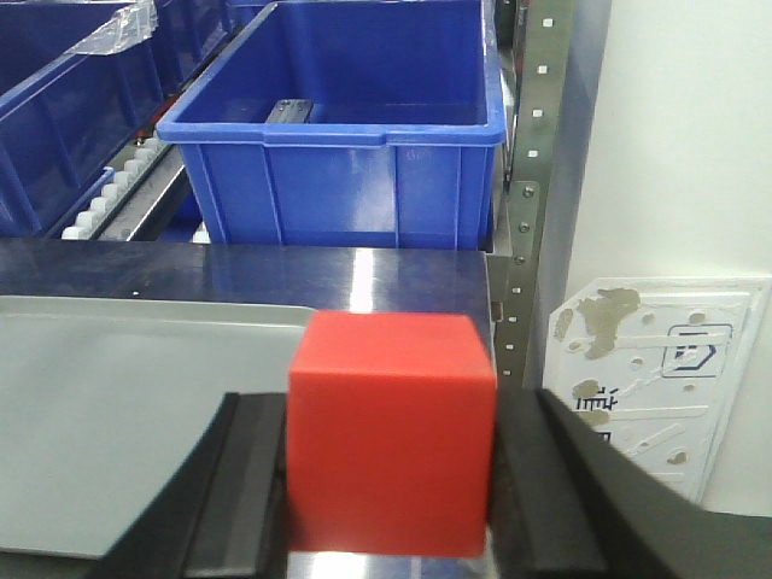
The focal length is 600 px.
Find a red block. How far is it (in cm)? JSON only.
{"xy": [392, 401], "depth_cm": 9.0}
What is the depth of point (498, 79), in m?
0.685
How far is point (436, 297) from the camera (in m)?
0.579
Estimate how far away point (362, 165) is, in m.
0.622
